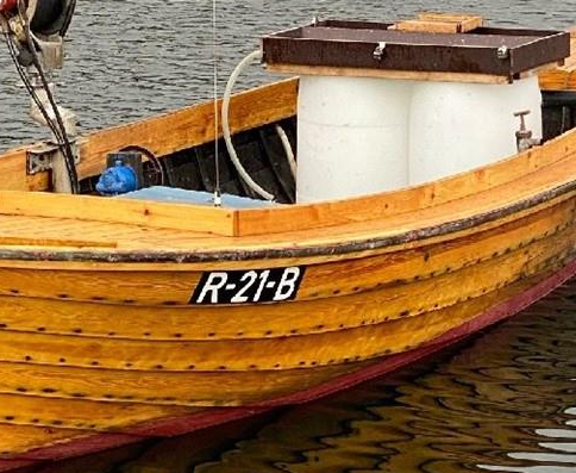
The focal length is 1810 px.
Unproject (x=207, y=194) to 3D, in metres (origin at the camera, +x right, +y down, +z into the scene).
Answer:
(-0.60, -0.31, 13.56)

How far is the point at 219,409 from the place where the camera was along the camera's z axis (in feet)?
41.9

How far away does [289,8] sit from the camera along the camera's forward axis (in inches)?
1361

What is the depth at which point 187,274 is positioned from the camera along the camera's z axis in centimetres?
1157

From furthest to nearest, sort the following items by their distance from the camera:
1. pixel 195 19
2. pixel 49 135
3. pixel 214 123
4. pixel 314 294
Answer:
pixel 195 19 > pixel 49 135 > pixel 214 123 > pixel 314 294

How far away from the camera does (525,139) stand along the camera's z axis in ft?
50.3

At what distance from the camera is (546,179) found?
14866 millimetres

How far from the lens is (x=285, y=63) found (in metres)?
15.1

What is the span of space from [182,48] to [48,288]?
19029 millimetres

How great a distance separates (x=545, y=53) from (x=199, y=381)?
4.79m

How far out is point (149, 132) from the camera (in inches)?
597

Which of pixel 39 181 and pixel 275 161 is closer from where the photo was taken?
pixel 39 181

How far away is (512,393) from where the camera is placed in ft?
46.6

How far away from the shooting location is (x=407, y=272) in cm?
1311

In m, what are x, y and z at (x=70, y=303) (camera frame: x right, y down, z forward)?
(-1.37, 0.42, 11.42)

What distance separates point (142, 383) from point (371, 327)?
1.99 m

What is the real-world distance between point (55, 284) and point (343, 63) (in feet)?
14.4

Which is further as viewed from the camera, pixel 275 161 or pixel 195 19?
pixel 195 19

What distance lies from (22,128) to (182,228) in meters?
12.3

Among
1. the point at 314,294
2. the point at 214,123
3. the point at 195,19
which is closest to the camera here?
the point at 314,294

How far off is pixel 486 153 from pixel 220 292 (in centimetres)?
405

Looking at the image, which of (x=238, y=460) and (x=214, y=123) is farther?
(x=214, y=123)

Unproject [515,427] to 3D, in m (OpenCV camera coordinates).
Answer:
(1.69, 1.41, 13.51)
